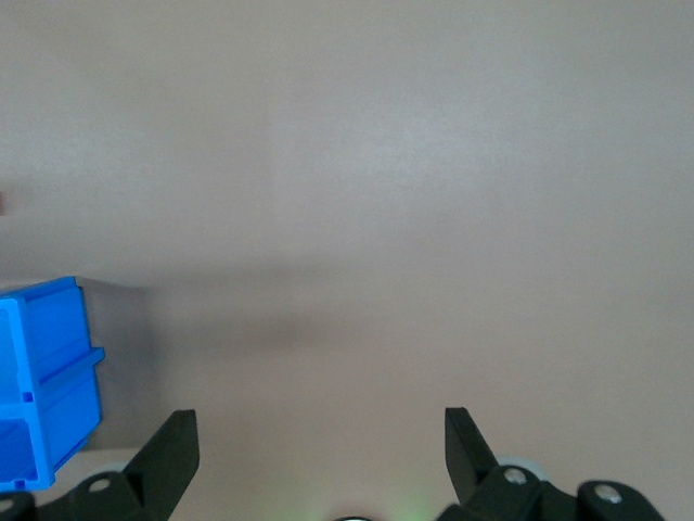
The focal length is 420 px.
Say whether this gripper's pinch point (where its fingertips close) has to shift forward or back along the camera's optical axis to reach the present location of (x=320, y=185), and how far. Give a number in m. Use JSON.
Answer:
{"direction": "forward", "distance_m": 0.453}

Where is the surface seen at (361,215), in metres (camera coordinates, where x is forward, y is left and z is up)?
(0.624, -0.018, 0.069)

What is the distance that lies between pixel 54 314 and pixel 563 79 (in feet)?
2.572

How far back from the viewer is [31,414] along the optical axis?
50.8 cm

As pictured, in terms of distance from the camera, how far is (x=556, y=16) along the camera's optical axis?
580 millimetres

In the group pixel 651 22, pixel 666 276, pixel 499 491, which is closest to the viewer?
pixel 499 491

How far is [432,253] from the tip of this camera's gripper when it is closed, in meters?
0.493

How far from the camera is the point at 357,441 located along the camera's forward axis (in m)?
0.680

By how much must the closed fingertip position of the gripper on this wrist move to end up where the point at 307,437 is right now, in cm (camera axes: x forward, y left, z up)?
(51.5, 5.8, -22.5)

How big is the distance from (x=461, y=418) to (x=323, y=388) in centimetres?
55.7

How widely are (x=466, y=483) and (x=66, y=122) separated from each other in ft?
2.318

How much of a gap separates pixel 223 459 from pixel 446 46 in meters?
0.723

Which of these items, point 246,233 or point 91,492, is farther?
point 246,233

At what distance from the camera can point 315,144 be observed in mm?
608

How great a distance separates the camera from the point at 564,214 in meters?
0.623

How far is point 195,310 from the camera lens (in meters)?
0.646

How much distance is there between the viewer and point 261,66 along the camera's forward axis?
0.592 m

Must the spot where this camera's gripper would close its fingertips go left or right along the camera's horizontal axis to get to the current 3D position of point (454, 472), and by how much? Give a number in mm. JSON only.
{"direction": "right", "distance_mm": 44}

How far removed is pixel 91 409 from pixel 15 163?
385mm

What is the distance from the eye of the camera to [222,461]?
68.6cm

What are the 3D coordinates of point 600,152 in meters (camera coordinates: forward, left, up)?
(0.609, -0.367, 0.161)

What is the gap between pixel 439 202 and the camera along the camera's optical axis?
24.45 inches

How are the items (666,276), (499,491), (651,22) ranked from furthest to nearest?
(666,276) → (651,22) → (499,491)

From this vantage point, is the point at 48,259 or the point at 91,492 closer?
the point at 91,492

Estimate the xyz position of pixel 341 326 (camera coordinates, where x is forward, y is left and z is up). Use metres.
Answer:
(0.650, 0.013, -0.099)

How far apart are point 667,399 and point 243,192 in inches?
29.30
